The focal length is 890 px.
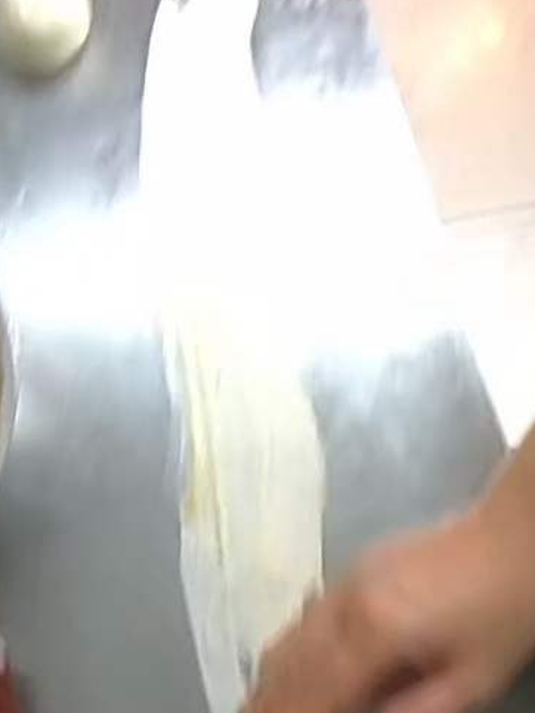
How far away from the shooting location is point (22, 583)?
441 mm

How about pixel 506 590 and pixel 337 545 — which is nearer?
pixel 506 590

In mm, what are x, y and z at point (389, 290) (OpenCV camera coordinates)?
(185, -100, 1356)

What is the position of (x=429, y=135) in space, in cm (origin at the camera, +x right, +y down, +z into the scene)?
(27.1, -37.0, 148.5)

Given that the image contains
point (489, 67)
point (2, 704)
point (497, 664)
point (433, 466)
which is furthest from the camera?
point (489, 67)

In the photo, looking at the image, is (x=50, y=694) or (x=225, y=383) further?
(x=225, y=383)

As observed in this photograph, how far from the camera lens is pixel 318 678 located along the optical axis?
0.369m

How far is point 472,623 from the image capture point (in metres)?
0.362

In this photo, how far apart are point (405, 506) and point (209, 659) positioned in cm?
12.2

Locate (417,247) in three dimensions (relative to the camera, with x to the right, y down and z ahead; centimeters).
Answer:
(22.9, -16.6, 136.0)

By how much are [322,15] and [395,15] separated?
112.4 cm

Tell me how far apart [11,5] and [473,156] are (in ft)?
3.537

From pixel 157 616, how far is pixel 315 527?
0.092 metres

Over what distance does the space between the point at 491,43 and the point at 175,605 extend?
4.727 feet

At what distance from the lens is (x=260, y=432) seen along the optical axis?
458 millimetres

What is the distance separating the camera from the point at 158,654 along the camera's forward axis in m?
0.451

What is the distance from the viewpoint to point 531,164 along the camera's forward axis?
1497mm

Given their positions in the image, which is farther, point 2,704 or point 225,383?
point 225,383

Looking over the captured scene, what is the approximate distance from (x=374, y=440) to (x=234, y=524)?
8.6 cm

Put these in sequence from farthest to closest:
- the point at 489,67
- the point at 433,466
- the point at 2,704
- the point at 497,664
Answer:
the point at 489,67, the point at 433,466, the point at 2,704, the point at 497,664

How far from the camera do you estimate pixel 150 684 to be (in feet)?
1.462

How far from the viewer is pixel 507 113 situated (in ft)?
5.010

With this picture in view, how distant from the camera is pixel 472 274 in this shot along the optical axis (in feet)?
4.535
